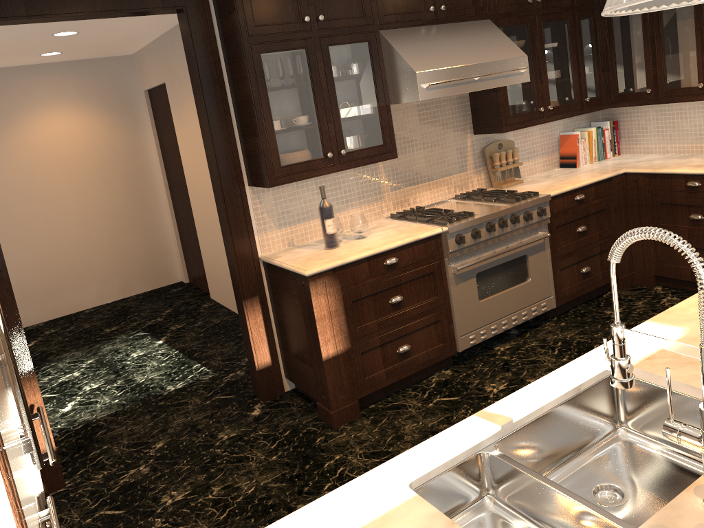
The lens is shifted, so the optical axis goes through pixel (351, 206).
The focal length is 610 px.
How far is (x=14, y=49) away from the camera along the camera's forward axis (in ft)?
16.5

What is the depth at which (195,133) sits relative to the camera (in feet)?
17.6

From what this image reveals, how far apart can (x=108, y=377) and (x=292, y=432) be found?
75.7 inches

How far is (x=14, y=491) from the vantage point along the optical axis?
4.08 ft

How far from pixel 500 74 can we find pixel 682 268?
78.4 inches

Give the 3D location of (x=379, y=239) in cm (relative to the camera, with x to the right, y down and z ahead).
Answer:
(17, 20, 361)

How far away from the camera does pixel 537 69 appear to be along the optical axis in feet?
14.6

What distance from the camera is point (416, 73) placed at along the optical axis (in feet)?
11.5

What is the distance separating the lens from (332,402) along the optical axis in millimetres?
3329

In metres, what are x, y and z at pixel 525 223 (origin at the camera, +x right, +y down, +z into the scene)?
(1.14, 0.11, 3.97)

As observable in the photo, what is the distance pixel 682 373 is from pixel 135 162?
6109 millimetres

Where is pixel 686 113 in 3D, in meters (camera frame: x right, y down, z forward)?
(2.58, -0.72, 4.69)

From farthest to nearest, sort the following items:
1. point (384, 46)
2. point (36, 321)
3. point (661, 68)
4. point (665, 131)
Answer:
point (36, 321) → point (665, 131) → point (661, 68) → point (384, 46)

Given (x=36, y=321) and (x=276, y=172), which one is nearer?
(x=276, y=172)

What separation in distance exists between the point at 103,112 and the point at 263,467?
4673 mm

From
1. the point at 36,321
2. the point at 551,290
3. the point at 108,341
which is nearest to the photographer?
the point at 551,290

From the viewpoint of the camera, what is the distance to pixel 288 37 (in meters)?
3.39

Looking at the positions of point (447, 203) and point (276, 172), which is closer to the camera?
point (276, 172)

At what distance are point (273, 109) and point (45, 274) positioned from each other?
4190 millimetres

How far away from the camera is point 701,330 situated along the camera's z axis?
1064 mm

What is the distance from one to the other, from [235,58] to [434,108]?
5.20ft

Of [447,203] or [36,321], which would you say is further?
[36,321]

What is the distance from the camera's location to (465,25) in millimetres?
4023
